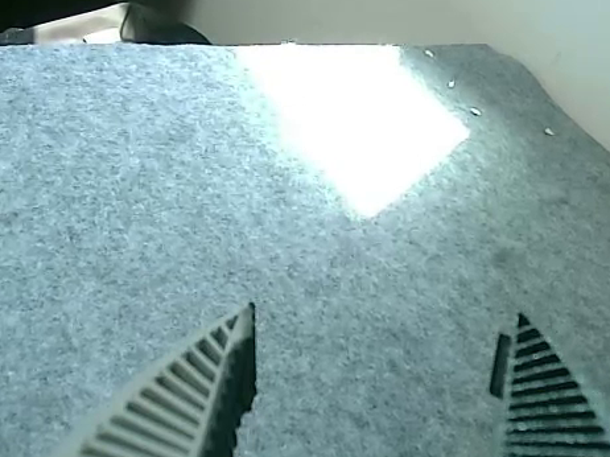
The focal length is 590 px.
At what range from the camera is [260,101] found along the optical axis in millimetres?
412

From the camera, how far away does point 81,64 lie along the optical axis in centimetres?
38.8

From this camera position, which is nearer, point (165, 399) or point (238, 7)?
point (165, 399)

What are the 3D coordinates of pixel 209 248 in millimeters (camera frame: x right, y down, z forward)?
(-49, 11, 308)

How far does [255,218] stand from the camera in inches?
13.09

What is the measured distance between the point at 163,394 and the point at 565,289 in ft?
1.141

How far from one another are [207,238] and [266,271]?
0.035 metres

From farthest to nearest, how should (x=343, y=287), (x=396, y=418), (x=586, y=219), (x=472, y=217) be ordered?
(x=586, y=219)
(x=472, y=217)
(x=343, y=287)
(x=396, y=418)

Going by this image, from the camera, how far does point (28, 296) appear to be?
260mm

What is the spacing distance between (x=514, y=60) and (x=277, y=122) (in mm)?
351

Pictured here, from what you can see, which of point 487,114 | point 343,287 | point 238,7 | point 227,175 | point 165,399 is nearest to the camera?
point 165,399

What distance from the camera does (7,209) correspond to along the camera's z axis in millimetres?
291

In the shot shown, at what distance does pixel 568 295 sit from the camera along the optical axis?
38.2 cm

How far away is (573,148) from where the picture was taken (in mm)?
524

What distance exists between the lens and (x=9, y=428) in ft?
0.724

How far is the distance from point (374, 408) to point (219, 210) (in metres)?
0.134

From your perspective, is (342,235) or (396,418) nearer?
(396,418)

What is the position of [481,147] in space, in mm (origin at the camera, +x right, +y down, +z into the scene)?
(140, -65, 470)

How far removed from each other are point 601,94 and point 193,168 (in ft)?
1.355

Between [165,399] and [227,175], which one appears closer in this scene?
[165,399]

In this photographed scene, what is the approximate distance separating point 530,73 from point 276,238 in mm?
420

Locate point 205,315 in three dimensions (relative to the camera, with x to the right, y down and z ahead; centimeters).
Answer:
(-4.7, 4.1, 28.1)

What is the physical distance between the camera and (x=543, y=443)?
0.293ft
